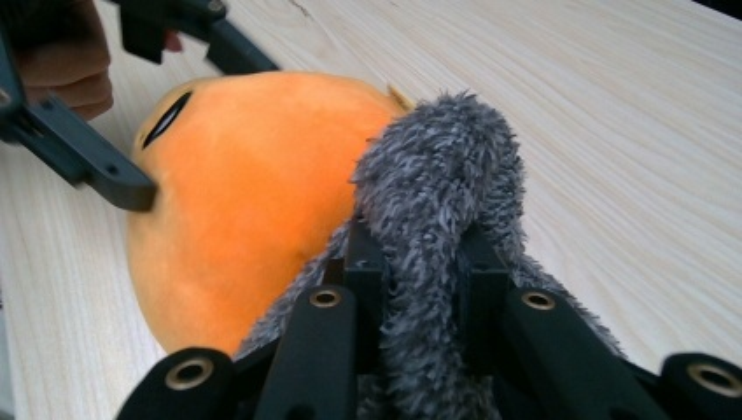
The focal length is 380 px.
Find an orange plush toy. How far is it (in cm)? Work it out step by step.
Pixel: (251, 144)
Opposite edges: (138, 300), (323, 76)
Size in the image = sqrt((323 - 138)^2 + (300 - 76)^2) = 291 px
True size: about 10.2 cm
Depth = focal length * true size / size in the image = 380 * 10.2 / 291 = 13.3 cm
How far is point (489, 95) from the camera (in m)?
0.289
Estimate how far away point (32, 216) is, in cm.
21.9
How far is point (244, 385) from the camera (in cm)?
6.3
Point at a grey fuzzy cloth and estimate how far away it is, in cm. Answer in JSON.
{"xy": [440, 172], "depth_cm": 8.4}
